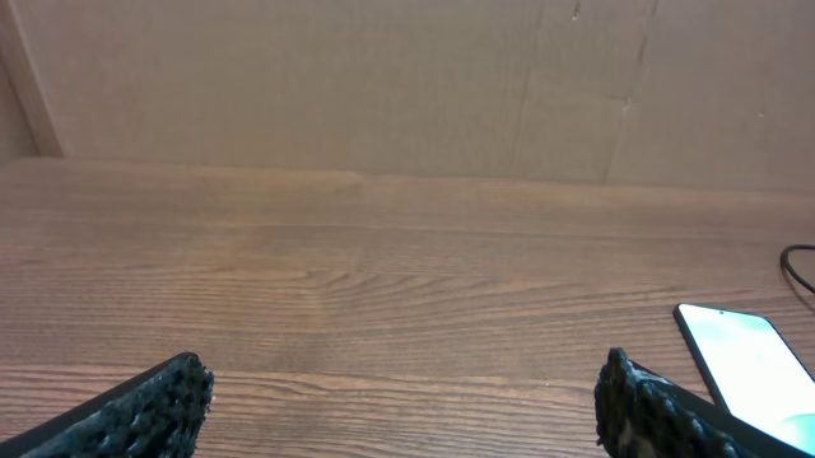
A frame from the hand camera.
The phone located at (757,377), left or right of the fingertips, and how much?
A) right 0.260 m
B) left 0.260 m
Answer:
A
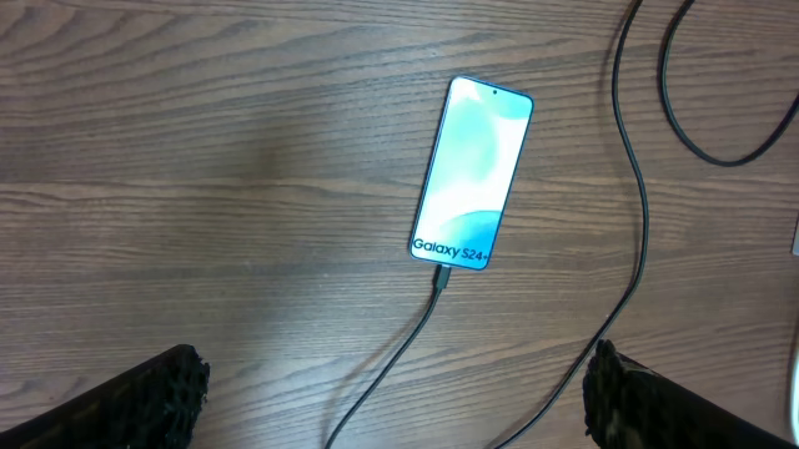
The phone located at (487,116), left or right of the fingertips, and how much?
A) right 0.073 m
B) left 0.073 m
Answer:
A
